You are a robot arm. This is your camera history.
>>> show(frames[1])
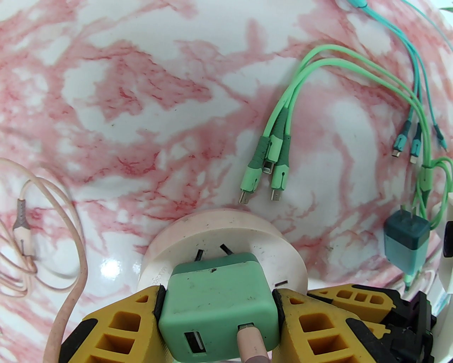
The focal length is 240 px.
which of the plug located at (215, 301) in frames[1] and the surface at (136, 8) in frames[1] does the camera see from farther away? For the plug located at (215, 301) in frames[1] versus the surface at (136, 8) in frames[1], the deeper object is the surface at (136, 8) in frames[1].
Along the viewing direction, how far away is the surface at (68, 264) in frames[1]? The depth of the surface at (68, 264) in frames[1] is 0.130 m.
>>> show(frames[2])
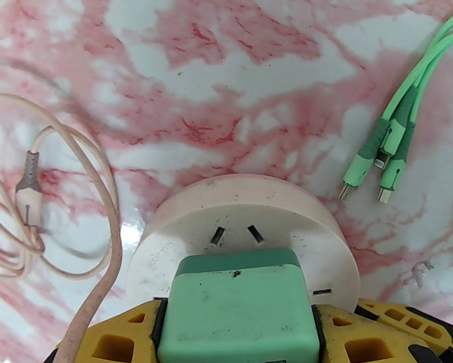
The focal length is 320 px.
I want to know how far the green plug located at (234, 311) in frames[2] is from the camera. The distance between the lens and the green plug located at (234, 311) in frames[2] is 0.079 m.
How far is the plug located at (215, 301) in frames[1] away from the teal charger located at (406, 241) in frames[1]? The segment joining the plug located at (215, 301) in frames[1] and the teal charger located at (406, 241) in frames[1] has a length of 0.148 m.
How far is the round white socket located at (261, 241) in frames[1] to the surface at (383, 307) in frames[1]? distance from the round white socket located at (261, 241) in frames[1] to the surface at (383, 307) in frames[1] is roughly 0.088 m
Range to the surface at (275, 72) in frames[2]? The distance between the lens and the surface at (275, 72) in frames[2] is 0.122 m.
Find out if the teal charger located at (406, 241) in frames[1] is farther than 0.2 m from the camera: No.
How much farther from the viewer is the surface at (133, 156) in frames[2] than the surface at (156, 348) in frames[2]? Seen from the camera, the surface at (133, 156) in frames[2] lies further off than the surface at (156, 348) in frames[2] by about 0.064 m.
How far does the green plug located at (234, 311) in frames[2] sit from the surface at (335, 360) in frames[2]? As the crow flies, the surface at (335, 360) in frames[2] to the green plug located at (234, 311) in frames[2] is 0.029 m.
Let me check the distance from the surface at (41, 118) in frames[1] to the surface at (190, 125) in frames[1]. The surface at (190, 125) in frames[1] lies at a distance from the surface at (41, 118) in frames[1] of about 0.096 m.
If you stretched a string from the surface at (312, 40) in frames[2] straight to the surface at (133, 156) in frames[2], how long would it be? The Euclidean distance from the surface at (312, 40) in frames[2] to the surface at (133, 156) in frames[2] measures 0.090 m.
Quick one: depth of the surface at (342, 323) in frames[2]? Judging by eye, the surface at (342, 323) in frames[2] is 0.079 m from the camera.
